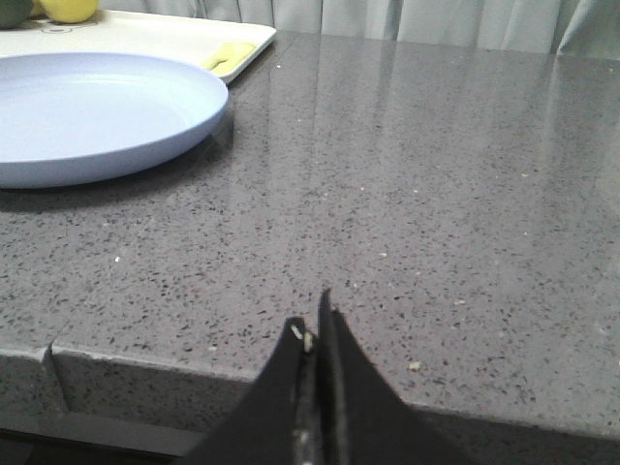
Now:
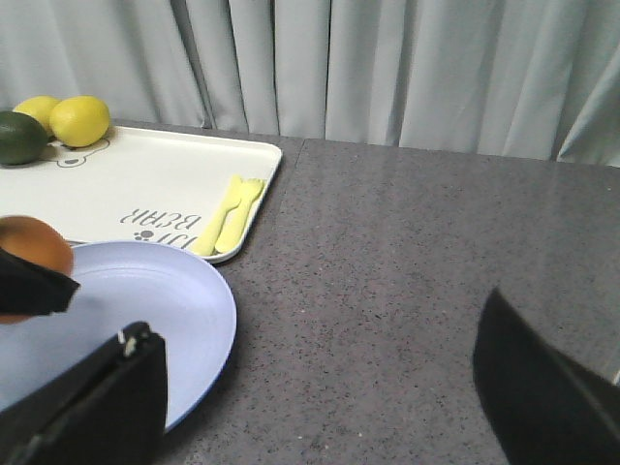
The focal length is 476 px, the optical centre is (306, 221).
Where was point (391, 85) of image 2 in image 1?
out of view
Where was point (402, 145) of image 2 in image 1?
[400, 39]
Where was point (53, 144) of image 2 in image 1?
[38, 21]
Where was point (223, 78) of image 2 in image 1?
out of view
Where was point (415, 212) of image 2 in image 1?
[415, 74]
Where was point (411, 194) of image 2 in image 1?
[410, 65]
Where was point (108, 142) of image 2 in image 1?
[95, 23]
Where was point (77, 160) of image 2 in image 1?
[62, 30]
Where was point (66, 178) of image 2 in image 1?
[51, 38]
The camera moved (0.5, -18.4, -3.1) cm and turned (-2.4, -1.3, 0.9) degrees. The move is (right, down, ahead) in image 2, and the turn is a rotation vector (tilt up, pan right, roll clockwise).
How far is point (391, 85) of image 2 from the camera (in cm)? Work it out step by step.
Match in image 1: out of view, so can't triangulate
Depth by eye ≈ 65.8 cm
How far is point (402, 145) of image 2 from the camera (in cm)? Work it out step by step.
Match in image 1: (400, 39)
Lens distortion: small
Corrected for the turn = (400, 39) rotated by (2.4, 1.3, -0.9) degrees = (410, 13)
Disparity in y = 13 − 145 = -132 px
Pixels from centre = 13 − 221 = -208 px
Depth = (focal length × move down − pixels from centre × move ahead) / disparity = (476 × (-18.4) − (-208) × (-3.1)) / (-132) = (-8758.4 − 644.8) / (-132) = -9403.2 / (-132) = 71.2 cm
